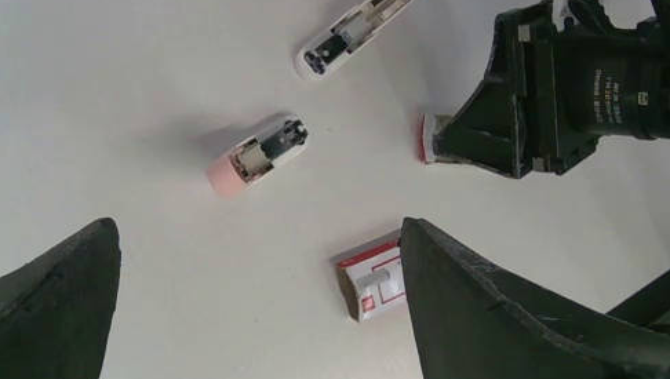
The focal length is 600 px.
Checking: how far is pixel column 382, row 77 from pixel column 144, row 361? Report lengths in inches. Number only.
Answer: 10.2
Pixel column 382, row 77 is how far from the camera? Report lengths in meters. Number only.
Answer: 0.452
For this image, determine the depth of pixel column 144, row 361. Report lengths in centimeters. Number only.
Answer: 34.6
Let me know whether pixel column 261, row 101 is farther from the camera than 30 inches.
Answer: nope
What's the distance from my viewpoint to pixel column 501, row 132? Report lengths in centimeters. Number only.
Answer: 38.7
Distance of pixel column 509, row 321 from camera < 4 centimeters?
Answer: nope
